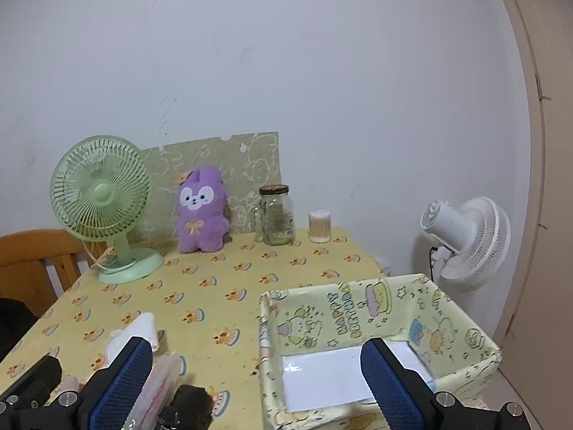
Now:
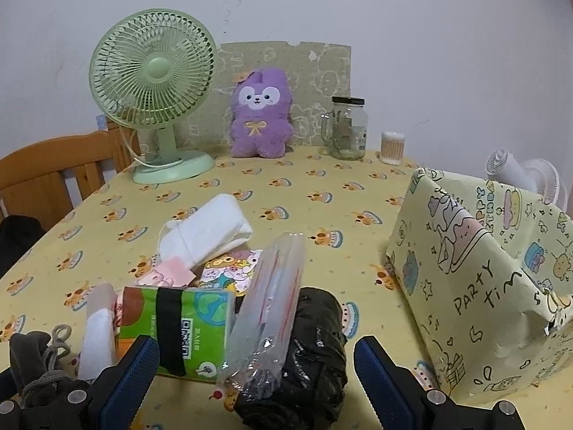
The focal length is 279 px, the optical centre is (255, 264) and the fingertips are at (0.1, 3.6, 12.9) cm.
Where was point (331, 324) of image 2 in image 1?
[190, 410]
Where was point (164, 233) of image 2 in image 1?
[109, 340]
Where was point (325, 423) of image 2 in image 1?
out of view
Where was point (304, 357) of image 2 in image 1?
[165, 428]
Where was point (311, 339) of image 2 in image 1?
[171, 419]
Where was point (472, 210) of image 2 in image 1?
[326, 312]
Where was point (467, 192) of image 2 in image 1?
[317, 300]
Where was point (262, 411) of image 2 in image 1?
out of view
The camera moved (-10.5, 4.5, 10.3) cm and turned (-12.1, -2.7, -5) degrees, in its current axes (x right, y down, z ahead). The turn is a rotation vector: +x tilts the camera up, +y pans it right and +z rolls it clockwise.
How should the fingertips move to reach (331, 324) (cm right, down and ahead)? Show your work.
Match in image 1: (190, 410)
Lens distortion: too large to triangulate
Depth by eye ≈ 15.7 cm
Right of the camera ≈ 4.5 cm
Down from the camera ≈ 3.5 cm
From the fingertips = (right, down, depth) − fingertips = (4.5, 3.5, 15.7) − (0.1, 3.6, 12.9) = (4.4, -0.1, 2.8) cm
Between the fingers? no
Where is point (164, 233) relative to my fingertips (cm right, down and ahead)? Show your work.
Match in image 1: (109, 340)
Lens distortion: too large to triangulate
Depth by eye ≈ 28.4 cm
Right of the camera ≈ -9.7 cm
Down from the camera ≈ -3.3 cm
From the fingertips = (right, down, depth) − fingertips = (-9.7, -3.3, 28.4) − (0.1, 3.6, 12.9) = (-9.8, -6.9, 15.5) cm
Between the fingers? no
